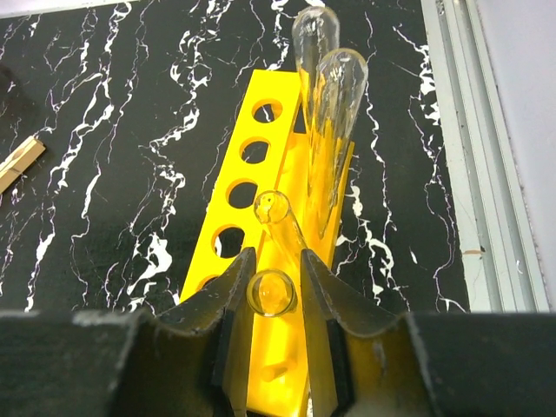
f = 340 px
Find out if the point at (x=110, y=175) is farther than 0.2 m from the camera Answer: yes
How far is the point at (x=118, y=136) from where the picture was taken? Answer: about 0.370 m
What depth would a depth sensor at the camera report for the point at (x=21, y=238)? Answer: about 0.341 m
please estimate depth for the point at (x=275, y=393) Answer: about 0.211 m
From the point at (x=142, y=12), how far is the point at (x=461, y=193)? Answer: about 0.446 m
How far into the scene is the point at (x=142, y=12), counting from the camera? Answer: about 0.443 m
